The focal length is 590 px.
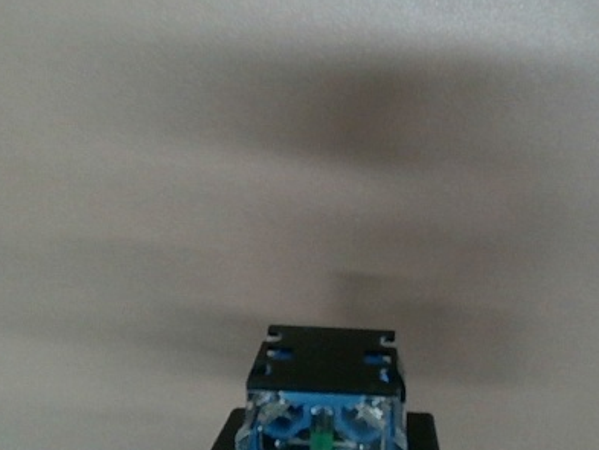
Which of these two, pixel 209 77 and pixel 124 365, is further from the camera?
pixel 124 365

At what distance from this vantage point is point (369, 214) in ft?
0.66

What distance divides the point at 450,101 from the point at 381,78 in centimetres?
2.3

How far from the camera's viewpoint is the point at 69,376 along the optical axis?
0.24 meters

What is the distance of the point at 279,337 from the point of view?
5.74 inches

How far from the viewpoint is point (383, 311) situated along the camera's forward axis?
21.0 cm

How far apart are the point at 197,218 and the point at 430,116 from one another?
0.09m

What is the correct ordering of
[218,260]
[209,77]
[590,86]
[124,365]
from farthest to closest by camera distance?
1. [124,365]
2. [218,260]
3. [209,77]
4. [590,86]

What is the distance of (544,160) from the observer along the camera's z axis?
183 mm

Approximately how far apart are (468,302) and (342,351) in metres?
0.08

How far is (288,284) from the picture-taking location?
0.21 m

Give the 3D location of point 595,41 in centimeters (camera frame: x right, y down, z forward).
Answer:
(8.9, -5.6, 16.9)

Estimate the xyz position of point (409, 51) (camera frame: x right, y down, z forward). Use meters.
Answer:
(0.034, -0.054, 0.181)

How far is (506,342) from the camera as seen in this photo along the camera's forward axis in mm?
205

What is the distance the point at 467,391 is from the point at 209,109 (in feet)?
0.45

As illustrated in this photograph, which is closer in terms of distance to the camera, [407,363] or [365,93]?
[365,93]

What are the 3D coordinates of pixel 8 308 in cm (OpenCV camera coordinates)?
(-11.1, 3.2, 24.0)

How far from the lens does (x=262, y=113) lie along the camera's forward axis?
19.6cm

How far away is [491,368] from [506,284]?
0.112 ft

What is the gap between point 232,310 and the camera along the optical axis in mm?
222

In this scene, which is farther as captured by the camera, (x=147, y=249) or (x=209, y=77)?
(x=147, y=249)

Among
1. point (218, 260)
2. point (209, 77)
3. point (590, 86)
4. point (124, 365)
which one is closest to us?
point (590, 86)

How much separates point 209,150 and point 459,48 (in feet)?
0.29
